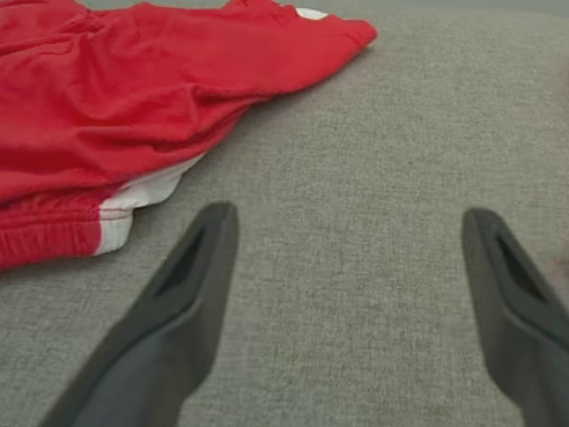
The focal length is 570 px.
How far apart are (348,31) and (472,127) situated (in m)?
0.097

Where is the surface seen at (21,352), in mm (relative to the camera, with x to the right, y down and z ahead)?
(-89, 47, 199)

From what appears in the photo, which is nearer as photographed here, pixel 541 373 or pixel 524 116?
pixel 541 373

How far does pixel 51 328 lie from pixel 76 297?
0.014 metres

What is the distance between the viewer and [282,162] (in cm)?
25.9

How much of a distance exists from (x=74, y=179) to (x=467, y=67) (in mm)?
220

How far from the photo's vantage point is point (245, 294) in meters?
0.210

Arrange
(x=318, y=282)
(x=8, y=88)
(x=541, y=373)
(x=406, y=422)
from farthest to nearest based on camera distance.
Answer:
(x=8, y=88) > (x=318, y=282) > (x=406, y=422) > (x=541, y=373)

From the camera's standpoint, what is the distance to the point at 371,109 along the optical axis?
0.941 feet

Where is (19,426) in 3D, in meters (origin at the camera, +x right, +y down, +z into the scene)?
(-0.081, 0.065, 0.182)

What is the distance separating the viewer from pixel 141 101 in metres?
0.246

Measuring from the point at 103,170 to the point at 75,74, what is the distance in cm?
6.6

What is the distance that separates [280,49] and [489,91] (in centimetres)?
11.4

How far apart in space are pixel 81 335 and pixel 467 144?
184 millimetres

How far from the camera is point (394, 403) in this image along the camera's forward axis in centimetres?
18.0

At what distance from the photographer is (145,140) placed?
0.230 meters

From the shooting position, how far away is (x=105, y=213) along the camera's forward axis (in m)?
0.215

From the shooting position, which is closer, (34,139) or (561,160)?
(34,139)

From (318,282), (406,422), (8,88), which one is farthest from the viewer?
(8,88)

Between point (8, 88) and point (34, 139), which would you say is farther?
point (8, 88)

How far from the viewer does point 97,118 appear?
0.245 m

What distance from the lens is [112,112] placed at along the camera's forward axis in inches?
9.69

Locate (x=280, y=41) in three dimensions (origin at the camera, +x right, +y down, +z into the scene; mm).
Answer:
(-2, -94, 306)
